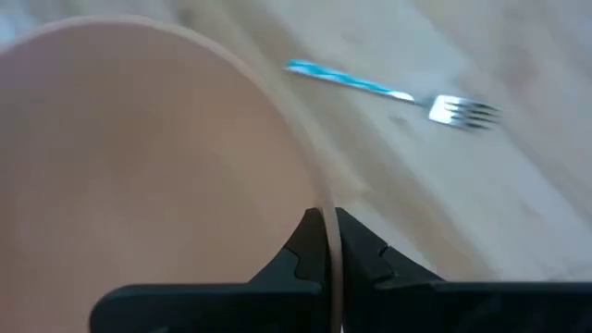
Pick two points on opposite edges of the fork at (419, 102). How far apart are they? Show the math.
True span: about 18.2 cm
Opposite edges: (289, 71), (496, 121)
Span in the image = sqrt((496 - 289)^2 + (121 - 71)^2) = 213 px
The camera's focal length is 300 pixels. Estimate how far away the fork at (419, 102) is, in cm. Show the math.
Depth = focal length * true span / span in the image = 300 * 18.2 / 213 = 25.6 cm
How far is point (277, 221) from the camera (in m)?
0.120
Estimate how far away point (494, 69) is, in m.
0.238
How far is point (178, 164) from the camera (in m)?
0.129
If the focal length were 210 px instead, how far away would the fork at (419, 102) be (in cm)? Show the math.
Depth = focal length * true span / span in the image = 210 * 18.2 / 213 = 17.9 cm
